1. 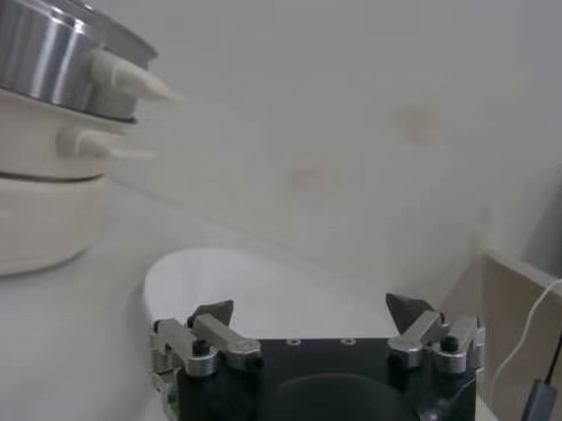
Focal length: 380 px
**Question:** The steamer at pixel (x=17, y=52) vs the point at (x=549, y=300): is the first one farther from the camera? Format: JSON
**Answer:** {"result": false}

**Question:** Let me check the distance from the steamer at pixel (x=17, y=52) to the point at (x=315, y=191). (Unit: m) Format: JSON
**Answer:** {"result_m": 0.556}

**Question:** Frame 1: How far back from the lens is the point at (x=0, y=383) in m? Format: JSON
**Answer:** {"result_m": 0.221}

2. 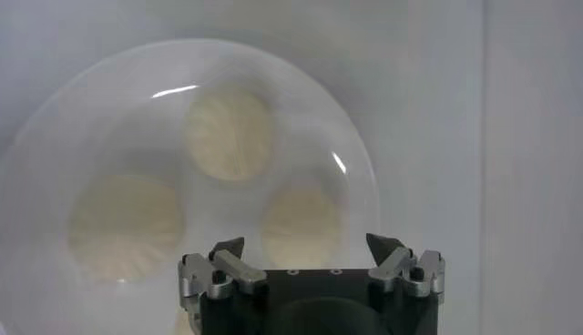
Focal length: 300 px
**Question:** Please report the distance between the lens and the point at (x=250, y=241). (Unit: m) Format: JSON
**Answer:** {"result_m": 0.287}

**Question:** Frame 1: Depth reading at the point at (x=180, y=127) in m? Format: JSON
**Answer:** {"result_m": 0.713}

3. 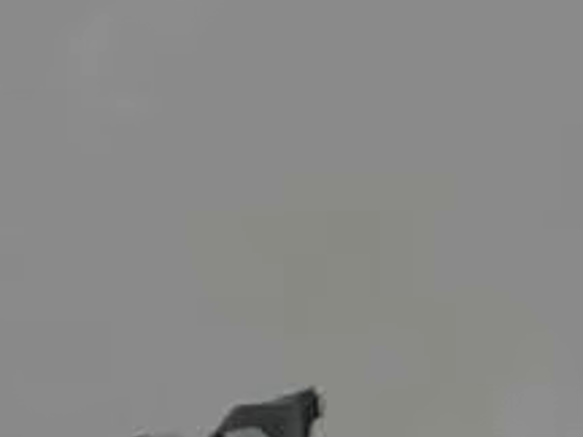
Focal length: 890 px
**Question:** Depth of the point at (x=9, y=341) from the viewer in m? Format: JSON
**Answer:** {"result_m": 0.689}

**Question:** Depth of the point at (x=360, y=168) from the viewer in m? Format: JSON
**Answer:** {"result_m": 0.669}

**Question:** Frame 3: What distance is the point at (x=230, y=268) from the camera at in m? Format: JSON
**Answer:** {"result_m": 0.675}

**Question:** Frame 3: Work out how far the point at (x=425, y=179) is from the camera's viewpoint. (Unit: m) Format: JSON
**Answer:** {"result_m": 0.664}

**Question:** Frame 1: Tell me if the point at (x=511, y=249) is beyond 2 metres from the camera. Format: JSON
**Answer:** {"result": false}

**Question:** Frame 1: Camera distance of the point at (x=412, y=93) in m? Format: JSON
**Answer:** {"result_m": 0.731}

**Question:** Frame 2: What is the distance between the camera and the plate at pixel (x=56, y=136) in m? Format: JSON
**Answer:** {"result_m": 0.222}

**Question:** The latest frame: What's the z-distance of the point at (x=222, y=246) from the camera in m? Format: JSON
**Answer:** {"result_m": 0.677}

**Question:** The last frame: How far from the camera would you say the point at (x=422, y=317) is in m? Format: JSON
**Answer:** {"result_m": 0.658}

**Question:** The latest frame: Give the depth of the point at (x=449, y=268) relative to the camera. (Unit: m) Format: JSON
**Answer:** {"result_m": 0.658}

